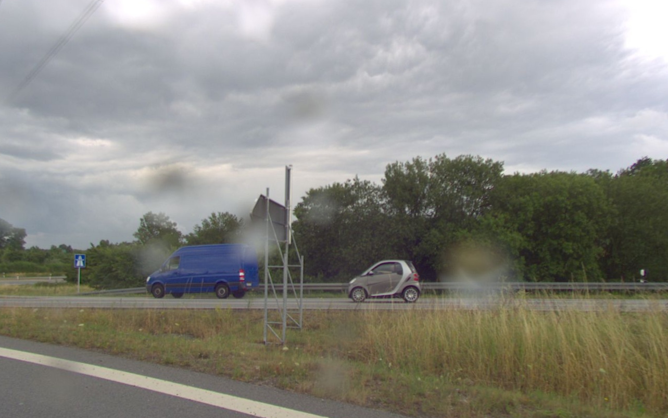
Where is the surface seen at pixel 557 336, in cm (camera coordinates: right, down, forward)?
(335, 187, 800)

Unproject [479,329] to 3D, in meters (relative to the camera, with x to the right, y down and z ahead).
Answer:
(2.44, 1.98, 8.86)

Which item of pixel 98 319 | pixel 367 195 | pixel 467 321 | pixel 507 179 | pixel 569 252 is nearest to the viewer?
pixel 467 321

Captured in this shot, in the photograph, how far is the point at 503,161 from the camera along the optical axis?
1508 inches

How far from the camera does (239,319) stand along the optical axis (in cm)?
1175

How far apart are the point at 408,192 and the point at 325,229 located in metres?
6.54

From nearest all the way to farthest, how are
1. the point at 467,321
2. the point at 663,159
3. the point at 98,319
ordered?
the point at 467,321, the point at 98,319, the point at 663,159

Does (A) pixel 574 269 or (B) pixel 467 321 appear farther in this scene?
(A) pixel 574 269

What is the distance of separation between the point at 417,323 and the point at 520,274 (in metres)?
26.5

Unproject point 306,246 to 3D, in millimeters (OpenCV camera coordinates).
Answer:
(-2058, 2731, 38339)

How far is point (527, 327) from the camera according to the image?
8.56 m

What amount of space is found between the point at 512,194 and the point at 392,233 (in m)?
8.98

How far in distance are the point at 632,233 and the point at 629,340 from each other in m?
32.7

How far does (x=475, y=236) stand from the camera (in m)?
34.4

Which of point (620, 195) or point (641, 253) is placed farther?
point (620, 195)

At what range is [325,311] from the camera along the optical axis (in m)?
12.7

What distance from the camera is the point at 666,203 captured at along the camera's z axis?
36553 mm

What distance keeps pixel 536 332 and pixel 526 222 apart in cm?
3021

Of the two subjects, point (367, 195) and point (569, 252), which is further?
point (367, 195)

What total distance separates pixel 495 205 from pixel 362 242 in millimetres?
9469

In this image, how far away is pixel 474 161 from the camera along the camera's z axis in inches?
1514

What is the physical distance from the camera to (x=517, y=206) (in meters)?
36.2

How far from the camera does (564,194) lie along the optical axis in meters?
35.7
